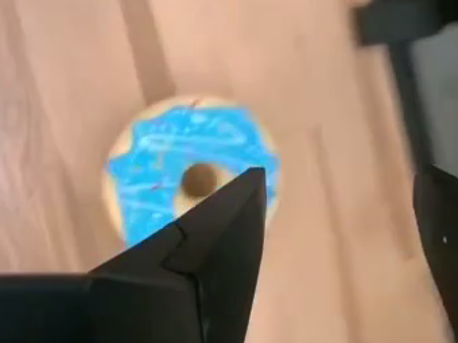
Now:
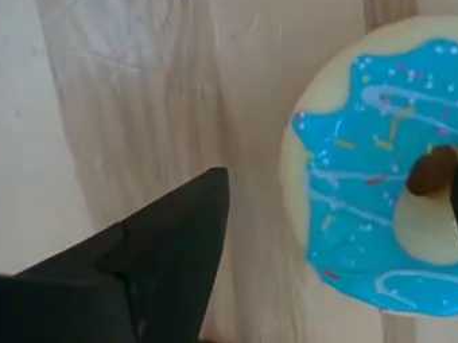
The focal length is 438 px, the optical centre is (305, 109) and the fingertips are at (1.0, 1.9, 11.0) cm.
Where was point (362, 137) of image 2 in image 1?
[144, 165]
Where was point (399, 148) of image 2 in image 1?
[167, 167]
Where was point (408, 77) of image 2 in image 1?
[162, 128]
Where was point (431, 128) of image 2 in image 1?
[184, 154]
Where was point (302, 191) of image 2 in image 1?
[115, 202]
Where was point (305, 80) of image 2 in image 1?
[111, 141]
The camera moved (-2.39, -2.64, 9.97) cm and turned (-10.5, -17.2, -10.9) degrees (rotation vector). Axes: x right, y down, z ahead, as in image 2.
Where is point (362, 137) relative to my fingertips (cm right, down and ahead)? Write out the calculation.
Match in image 1: (144, 165)
Lens distortion: small
With the camera's turn undone = (144, 165) rotated by (10.5, 17.2, 10.9) degrees = (282, 66)
Parallax in x = 282 − 362 = -80 px
Pixels from centre = 282 − 305 = -23 px
Depth = (focal length × move right − pixels from centre × move ahead) ÷ parallax = (438 × (-2.39) − (-23) × 9.97) ÷ (-80) = (-1046.82 − (-229.31)) ÷ (-80) = -817.51 ÷ (-80) = 10.2 cm
Right of the camera = (x − centre x) × depth ÷ focal length = (362 − 305) × 10.2 ÷ 438 = 1.3 cm
Down from the camera = (y − centre y) × depth ÷ focal length = (137 − 109) × 10.2 ÷ 438 = 0.7 cm
From the fingertips = (right, down, depth) − fingertips = (1.3, 0.7, 10.2) − (1.0, 1.9, 11.0) = (0.3, -1.2, -0.8) cm
If I closed now, would that point be between the fingertips? maybe
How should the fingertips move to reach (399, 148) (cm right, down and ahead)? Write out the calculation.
Match in image 1: (167, 167)
Lens distortion: small
With the camera's turn undone = (167, 167) rotated by (10.5, 17.2, 10.9) degrees = (302, 72)
Parallax in x = 302 − 399 = -97 px
Pixels from centre = 302 − 305 = -3 px
Depth = (focal length × move right − pixels from centre × move ahead) ÷ parallax = (438 × (-2.39) − (-3) × 9.97) ÷ (-97) = (-1046.82 − (-29.91)) ÷ (-97) = -1016.91 ÷ (-97) = 10.5 cm
Right of the camera = (x − centre x) × depth ÷ focal length = (399 − 305) × 10.5 ÷ 438 = 2.3 cm
Down from the camera = (y − centre y) × depth ÷ focal length = (148 − 109) × 10.5 ÷ 438 = 0.9 cm
From the fingertips = (right, down, depth) − fingertips = (2.3, 0.9, 10.5) − (1.0, 1.9, 11.0) = (1.3, -1.0, -0.5) cm
If I closed now, would that point be between the fingertips? maybe
